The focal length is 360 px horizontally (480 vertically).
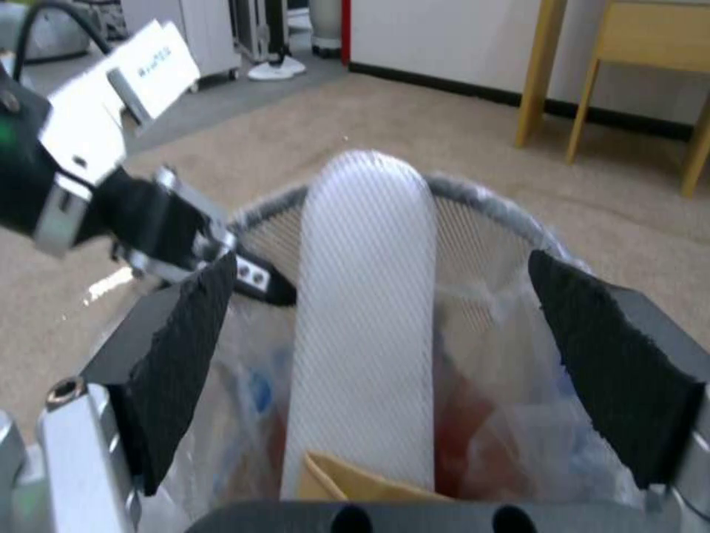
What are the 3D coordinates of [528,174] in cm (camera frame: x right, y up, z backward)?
(56.5, 22.6, -118.8)

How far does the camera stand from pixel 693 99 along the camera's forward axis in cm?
136.7

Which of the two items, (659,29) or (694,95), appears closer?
(659,29)

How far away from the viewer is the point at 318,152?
131.8 centimetres

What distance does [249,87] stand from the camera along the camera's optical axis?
6.424ft

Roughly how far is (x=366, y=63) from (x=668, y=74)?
1392 mm

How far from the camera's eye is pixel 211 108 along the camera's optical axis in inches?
66.74

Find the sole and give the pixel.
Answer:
(366, 296)

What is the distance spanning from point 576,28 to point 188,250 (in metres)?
1.79

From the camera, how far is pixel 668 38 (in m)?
1.01

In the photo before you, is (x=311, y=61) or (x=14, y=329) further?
(x=311, y=61)

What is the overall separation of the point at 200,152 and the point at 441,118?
101.2 cm

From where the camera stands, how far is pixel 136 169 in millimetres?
1219

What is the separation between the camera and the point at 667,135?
4.643 ft

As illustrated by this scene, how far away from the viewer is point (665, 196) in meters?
1.08

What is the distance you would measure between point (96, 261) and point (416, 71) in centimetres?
165.2

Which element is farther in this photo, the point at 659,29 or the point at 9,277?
the point at 659,29

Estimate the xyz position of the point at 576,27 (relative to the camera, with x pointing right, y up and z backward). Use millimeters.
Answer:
(905, 739, -1482)
